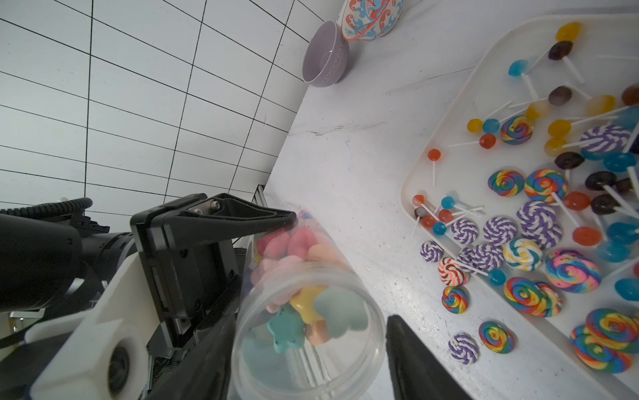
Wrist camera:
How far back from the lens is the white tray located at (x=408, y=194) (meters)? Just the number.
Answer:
0.307
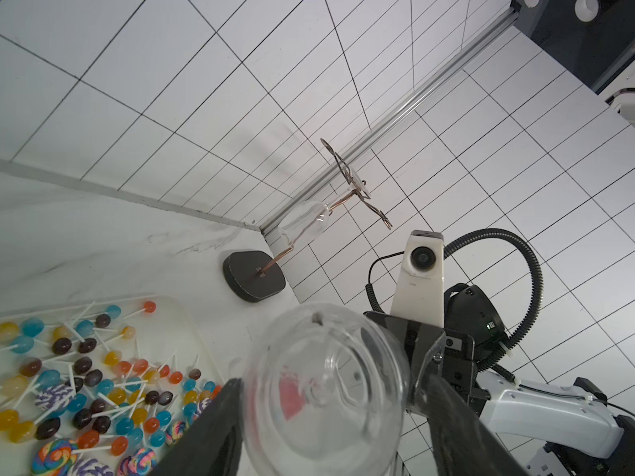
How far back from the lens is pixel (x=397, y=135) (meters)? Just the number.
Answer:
0.808
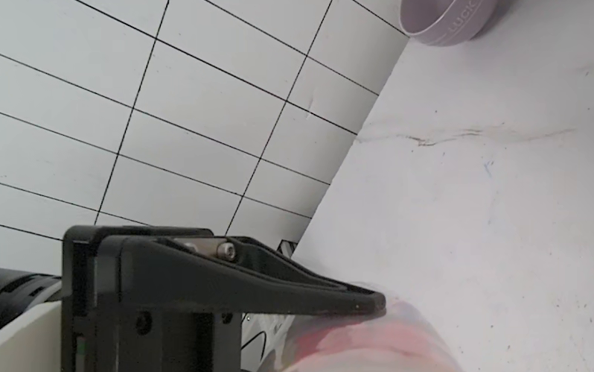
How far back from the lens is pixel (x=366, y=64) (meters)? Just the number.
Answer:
0.692
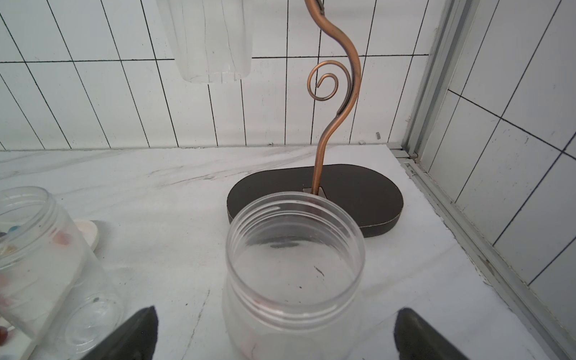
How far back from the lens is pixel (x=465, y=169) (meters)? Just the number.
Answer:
0.372
